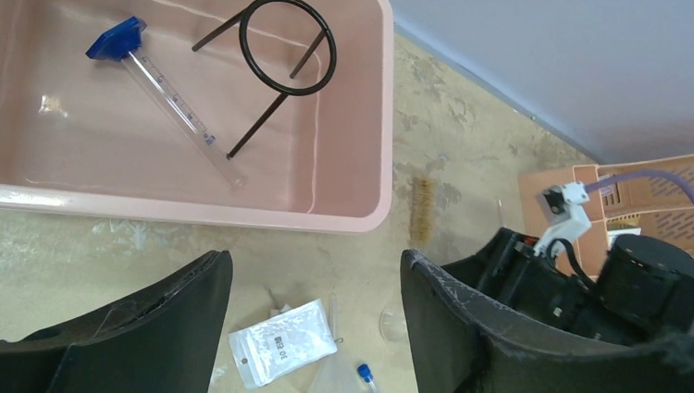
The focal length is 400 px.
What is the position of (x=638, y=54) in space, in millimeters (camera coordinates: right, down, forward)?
(370, -181, 509)

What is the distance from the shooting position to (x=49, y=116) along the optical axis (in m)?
0.32

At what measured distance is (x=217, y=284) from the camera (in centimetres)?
12.8

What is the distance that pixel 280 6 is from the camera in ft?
1.12

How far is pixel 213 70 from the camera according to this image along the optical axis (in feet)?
1.30

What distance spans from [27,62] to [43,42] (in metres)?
0.02

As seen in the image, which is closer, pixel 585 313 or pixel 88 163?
pixel 88 163

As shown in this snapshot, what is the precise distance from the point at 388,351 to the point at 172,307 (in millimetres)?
422

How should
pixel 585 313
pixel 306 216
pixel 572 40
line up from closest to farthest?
pixel 306 216
pixel 585 313
pixel 572 40

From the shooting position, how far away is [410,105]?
536 mm

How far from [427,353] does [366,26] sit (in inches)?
11.69

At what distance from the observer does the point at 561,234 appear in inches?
15.81

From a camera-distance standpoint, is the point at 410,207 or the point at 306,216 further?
the point at 410,207

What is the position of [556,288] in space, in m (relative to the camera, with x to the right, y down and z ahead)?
(0.195, 0.085, 0.375)

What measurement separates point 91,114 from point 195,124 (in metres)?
0.09

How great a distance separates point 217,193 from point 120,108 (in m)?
0.12

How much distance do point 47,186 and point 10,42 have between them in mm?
117

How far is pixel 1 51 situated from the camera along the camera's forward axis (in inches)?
11.72

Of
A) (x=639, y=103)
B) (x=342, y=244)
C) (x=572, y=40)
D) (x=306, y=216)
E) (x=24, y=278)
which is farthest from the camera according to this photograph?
(x=639, y=103)

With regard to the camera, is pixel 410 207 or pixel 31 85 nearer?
pixel 31 85

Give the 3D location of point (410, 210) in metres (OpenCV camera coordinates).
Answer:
(0.081, 0.018, 0.516)

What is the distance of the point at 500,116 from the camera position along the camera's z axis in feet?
2.08

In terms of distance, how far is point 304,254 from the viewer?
16.97 inches
